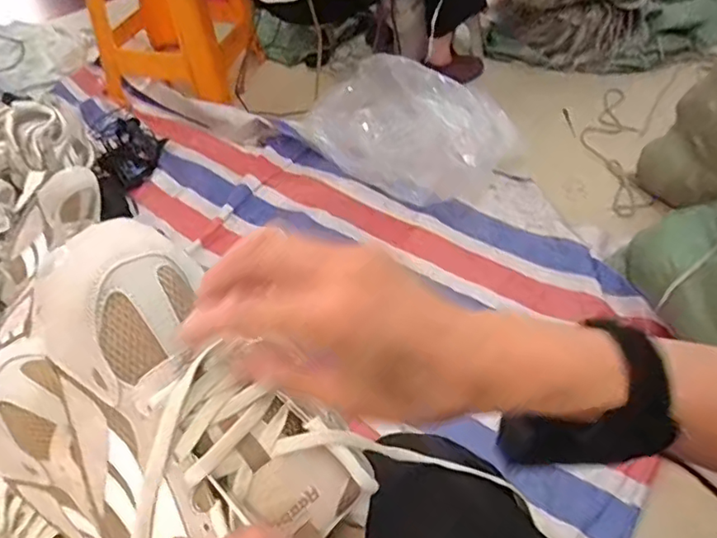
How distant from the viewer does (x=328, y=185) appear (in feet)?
4.446

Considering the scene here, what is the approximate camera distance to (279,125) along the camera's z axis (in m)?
1.421

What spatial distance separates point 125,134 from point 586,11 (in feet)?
4.215

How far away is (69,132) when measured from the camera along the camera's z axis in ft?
3.901

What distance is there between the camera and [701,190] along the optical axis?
48.88 inches

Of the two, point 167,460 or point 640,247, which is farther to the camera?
point 640,247

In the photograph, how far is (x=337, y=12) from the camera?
1.755m

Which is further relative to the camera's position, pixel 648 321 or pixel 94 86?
pixel 94 86

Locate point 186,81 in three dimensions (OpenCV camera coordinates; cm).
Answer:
(-46.5, -50.6, 153.5)

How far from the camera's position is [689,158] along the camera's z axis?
121.5cm

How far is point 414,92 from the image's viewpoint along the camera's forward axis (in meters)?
1.235

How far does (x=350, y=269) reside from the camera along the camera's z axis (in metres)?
0.235

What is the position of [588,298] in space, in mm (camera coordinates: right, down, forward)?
(452, 57, 1118)

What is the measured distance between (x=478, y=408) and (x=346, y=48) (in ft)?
5.519

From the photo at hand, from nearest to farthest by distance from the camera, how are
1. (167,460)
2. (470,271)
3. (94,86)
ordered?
(167,460)
(470,271)
(94,86)

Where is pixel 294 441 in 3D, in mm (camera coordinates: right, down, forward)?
(-33, 90, 297)

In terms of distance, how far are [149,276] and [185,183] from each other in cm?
114.3

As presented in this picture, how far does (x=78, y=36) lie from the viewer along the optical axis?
183.8 cm

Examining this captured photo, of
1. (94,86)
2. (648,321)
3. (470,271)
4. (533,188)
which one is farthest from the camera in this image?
(94,86)

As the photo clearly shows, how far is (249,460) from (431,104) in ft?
3.439

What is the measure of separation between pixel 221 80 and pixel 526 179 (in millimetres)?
856

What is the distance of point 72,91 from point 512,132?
4.091ft

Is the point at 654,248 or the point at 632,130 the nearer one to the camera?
the point at 654,248
